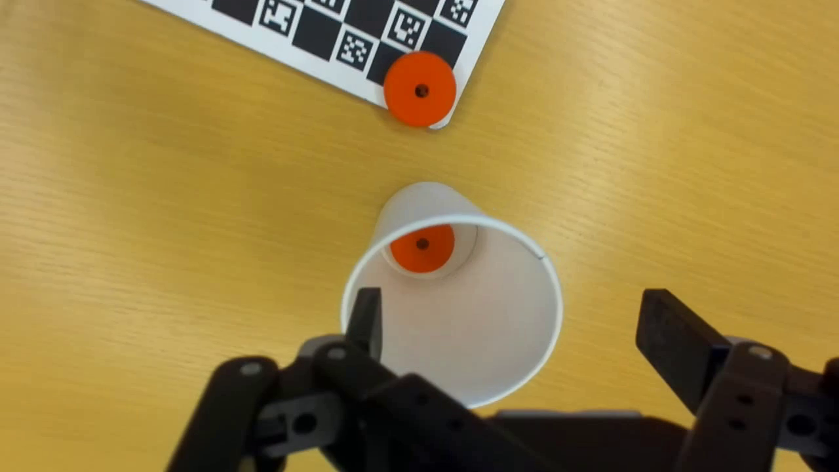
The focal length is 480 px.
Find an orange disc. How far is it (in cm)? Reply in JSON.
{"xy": [421, 87], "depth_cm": 25.0}
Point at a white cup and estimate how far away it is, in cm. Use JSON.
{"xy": [470, 313], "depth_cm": 25.3}
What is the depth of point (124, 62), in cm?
24.4
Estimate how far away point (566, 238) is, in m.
0.303
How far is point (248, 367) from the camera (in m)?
0.106
